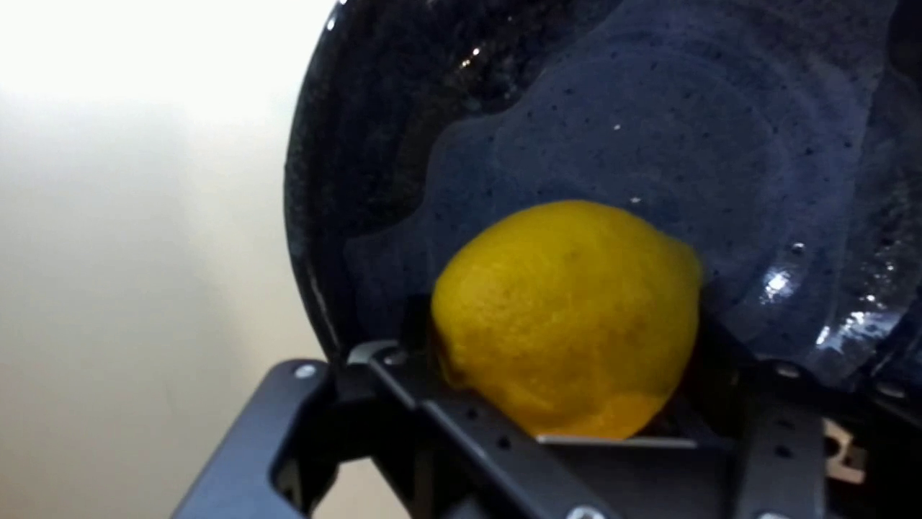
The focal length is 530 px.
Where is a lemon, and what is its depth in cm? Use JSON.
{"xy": [569, 316], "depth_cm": 12.9}
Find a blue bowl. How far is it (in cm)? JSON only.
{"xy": [647, 129], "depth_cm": 16.9}
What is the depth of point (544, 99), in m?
0.174
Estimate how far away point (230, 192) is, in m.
0.204
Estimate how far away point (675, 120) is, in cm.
16.7
